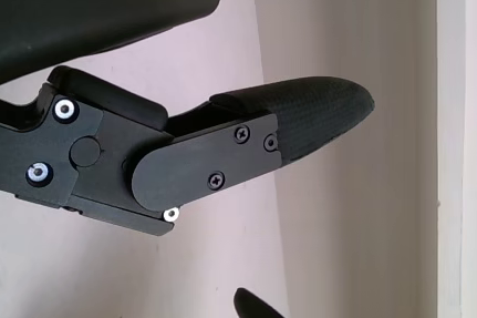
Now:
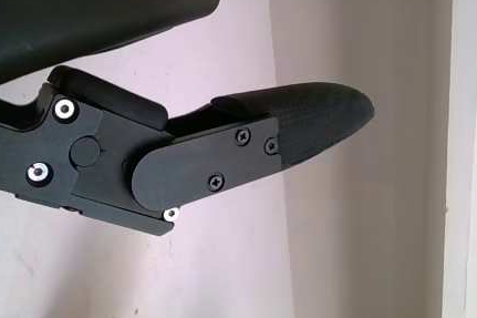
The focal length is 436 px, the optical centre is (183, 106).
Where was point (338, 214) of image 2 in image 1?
[330, 211]
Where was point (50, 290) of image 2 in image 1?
[21, 302]
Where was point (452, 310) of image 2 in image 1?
[448, 305]
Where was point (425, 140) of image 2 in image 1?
[416, 133]
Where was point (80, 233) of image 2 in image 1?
[53, 239]
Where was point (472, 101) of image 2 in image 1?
[461, 92]
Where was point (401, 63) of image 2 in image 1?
[388, 56]
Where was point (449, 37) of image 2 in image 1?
[436, 27]
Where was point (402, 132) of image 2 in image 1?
[392, 126]
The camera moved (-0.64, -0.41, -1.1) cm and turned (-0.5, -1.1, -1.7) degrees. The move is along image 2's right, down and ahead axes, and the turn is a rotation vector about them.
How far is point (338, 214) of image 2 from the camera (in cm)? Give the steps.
In image 1: (330, 211)
Lens distortion: small
Without the rotation = (330, 211) rotated by (0.5, 1.1, 1.7) degrees = (336, 212)
Shift in x = 336 - 338 = -2 px, too small to triangulate
Depth by eye ≈ 53.6 cm
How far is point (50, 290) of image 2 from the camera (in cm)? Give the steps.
In image 1: (21, 302)
Lens distortion: small
Without the rotation = (21, 302) rotated by (0.5, 1.1, 1.7) degrees = (25, 291)
Shift in x = 25 - 50 = -25 px
Pixels from centre = 25 - 183 = -158 px
Depth = (focal length × move right - pixels from centre × move ahead) / shift = (436 × (-0.64) - (-158) × (-1.1)) / (-25) = (-279.04 - 173.8) / (-25) = -452.84 / (-25) = 18.1 cm
